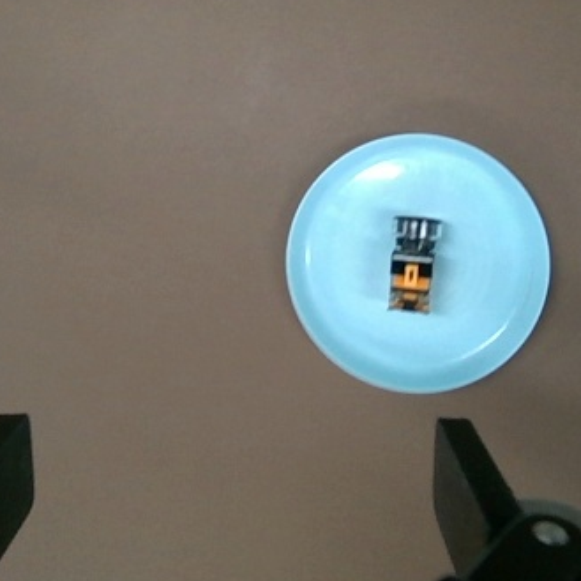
**How far past the fingertips, in the pointing direction, is the plate @ x=493, y=209?**
12.8 inches

**How far does the TCP still need to travel forward to reach the level of the switch @ x=412, y=264?**
12.5 inches

**Alignment to the plate @ x=493, y=209, two components please: lateral and vertical.**
right: 6.5 inches, up: 1.0 inches

**Is the robot's tool lined up with the switch @ x=412, y=264, allowing 2 inches of error? Write 1 for yes and 0 for no.**
0

